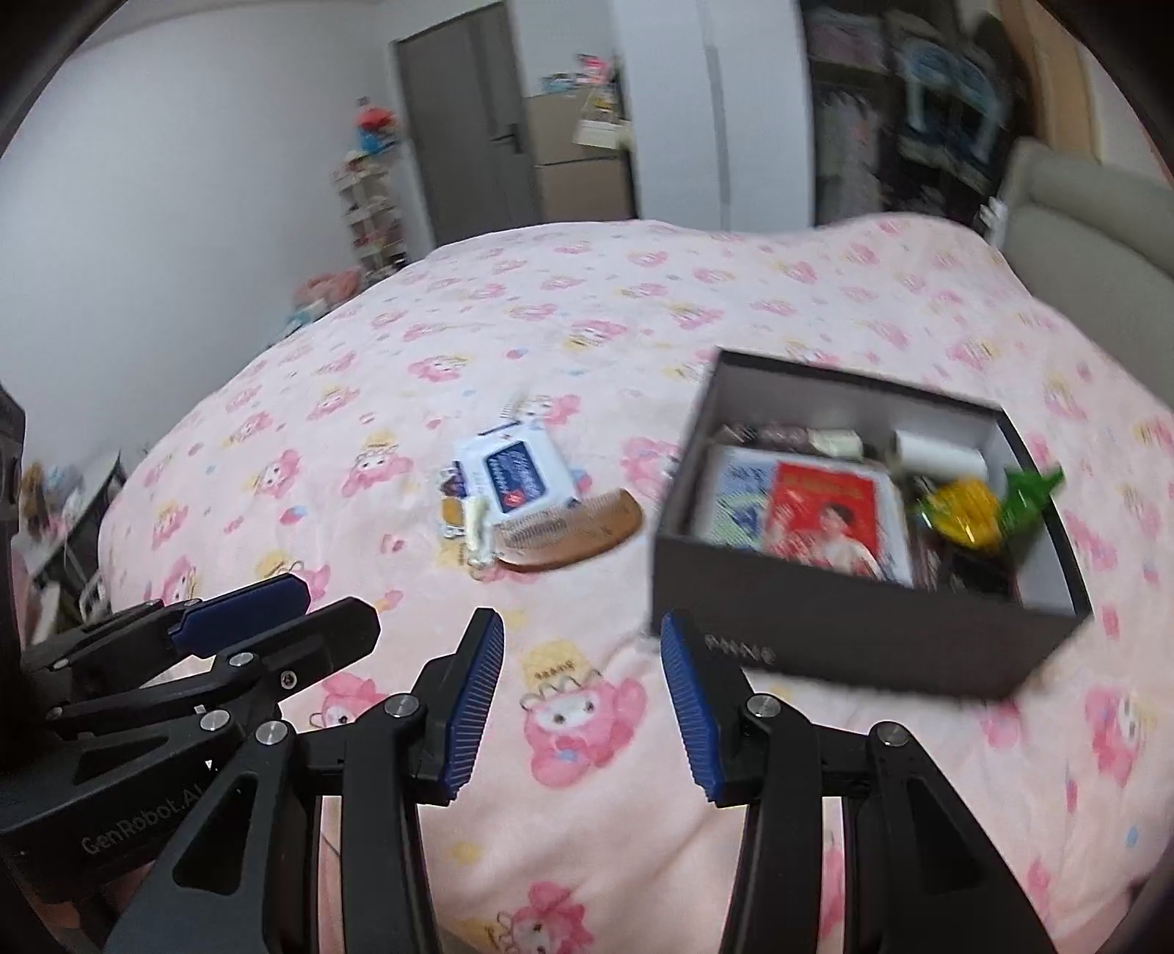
If the red booklet and the brown wooden comb swapped places, which way would the brown wooden comb have to move across the image, right or left?
Options: left | right
right
Suppose the camera faces due south. Is the red booklet on the east or west side of the brown wooden comb?
Options: east | west
west
If the hand sits mid-frame, which side of it, left or right, has more room to spare because of the matte dark grey cardboard box at pixel (x=776, y=614)?
Options: right | left
left
From the middle of the image, which direction, left or right, should a sideways sweep go so that it reaches the border having never met the matte dark grey cardboard box at pixel (x=776, y=614)?
Options: left | right
left
